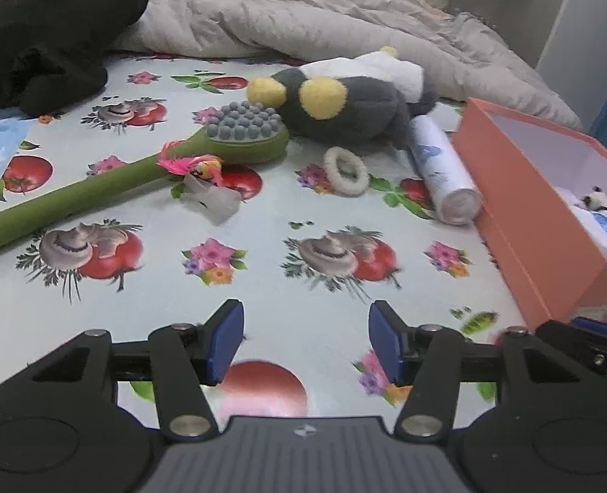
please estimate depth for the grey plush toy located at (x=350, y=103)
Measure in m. 0.444m
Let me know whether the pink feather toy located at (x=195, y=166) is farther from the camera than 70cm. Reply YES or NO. NO
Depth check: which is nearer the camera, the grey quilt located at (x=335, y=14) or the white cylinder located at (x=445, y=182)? the white cylinder
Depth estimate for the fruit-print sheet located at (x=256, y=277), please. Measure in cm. 35.7cm
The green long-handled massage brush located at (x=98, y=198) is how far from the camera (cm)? 36.2cm
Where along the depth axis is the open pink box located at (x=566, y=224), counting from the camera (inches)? 13.0in
